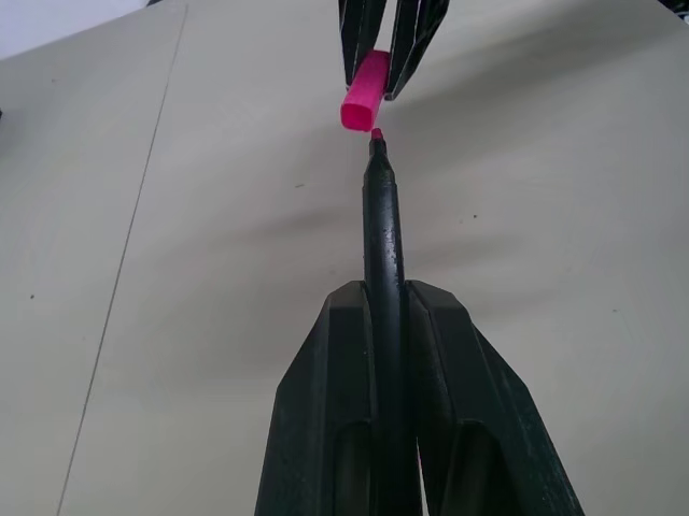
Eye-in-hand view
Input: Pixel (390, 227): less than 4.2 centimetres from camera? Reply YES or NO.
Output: NO
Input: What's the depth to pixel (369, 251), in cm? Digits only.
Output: 9.8
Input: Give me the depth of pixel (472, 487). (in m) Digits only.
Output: 0.061
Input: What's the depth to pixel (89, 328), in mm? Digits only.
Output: 269
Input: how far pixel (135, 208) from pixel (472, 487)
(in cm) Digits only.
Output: 32.3
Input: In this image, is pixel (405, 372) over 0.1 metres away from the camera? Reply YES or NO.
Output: NO
